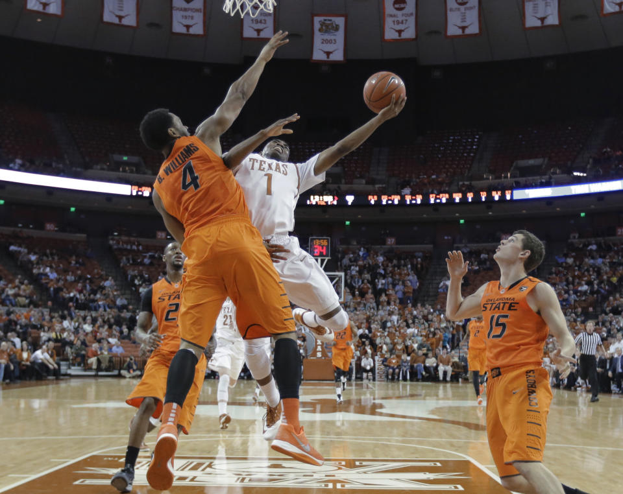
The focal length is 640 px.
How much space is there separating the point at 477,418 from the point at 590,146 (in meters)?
23.8

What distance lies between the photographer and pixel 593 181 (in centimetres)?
2831

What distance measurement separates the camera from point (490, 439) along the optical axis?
14.4ft

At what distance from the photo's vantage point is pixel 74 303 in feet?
84.7

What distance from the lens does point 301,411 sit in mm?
12141

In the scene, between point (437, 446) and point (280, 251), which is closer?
point (280, 251)

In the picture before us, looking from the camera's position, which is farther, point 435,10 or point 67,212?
point 67,212

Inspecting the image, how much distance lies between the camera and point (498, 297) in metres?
4.59

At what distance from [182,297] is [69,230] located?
1185 inches

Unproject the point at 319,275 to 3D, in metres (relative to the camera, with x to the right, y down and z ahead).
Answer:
(0.07, 0.25, 5.46)

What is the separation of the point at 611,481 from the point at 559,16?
22903 millimetres

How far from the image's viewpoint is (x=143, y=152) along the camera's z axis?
33.3 meters

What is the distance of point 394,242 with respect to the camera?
34.8 m

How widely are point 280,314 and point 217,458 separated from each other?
349cm

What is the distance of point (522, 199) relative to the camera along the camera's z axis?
29688 mm

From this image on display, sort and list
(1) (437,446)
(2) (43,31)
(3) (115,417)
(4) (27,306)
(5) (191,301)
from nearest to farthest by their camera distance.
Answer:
(5) (191,301) → (1) (437,446) → (3) (115,417) → (4) (27,306) → (2) (43,31)

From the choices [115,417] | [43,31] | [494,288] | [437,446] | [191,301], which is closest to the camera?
[191,301]

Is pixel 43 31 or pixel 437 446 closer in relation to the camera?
pixel 437 446

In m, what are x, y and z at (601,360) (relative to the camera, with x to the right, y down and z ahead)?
(8.09, 3.18, 17.78)

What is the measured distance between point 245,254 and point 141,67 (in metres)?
30.2

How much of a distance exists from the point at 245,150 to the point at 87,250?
2970 cm

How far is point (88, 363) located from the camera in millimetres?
21578

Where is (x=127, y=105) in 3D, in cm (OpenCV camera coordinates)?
(-933, -716, 3228)
